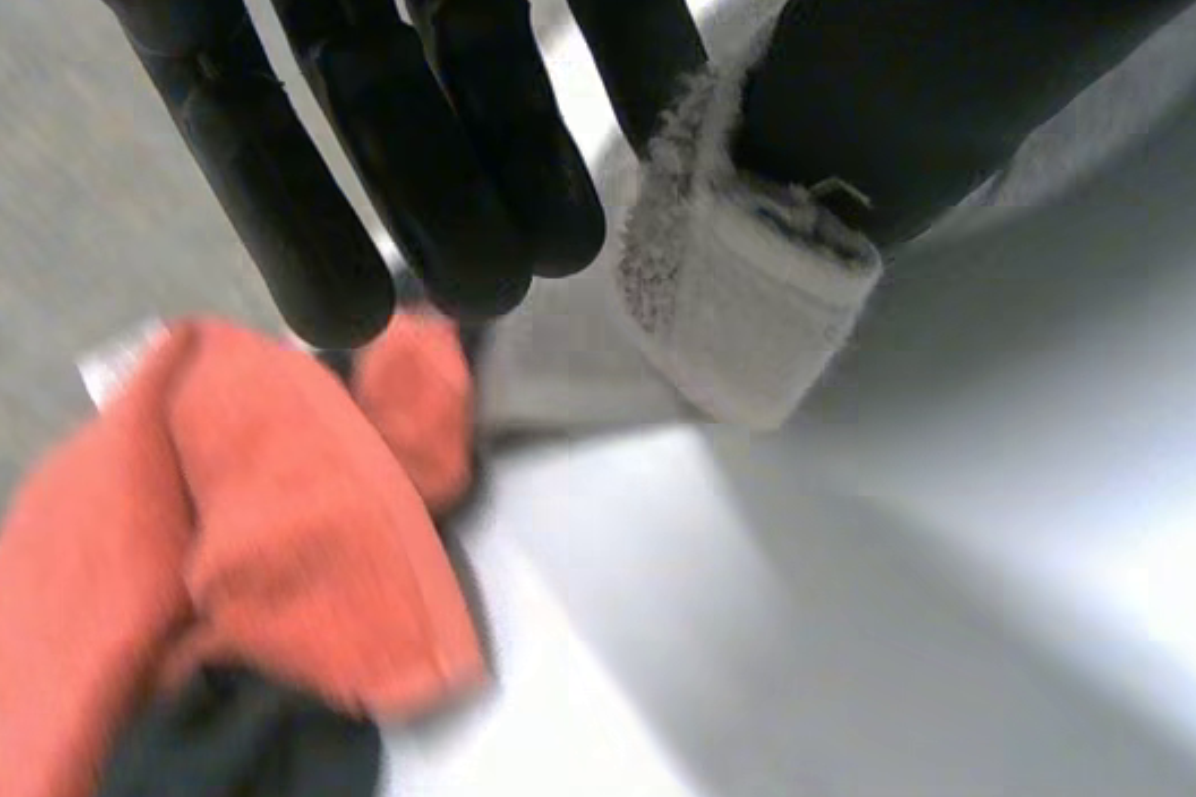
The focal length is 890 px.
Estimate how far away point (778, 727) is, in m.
0.22
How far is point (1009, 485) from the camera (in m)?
0.22
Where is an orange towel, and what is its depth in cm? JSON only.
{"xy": [229, 517], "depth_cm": 33.0}
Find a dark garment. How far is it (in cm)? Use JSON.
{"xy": [234, 768], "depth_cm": 26.5}
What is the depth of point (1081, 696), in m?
0.19
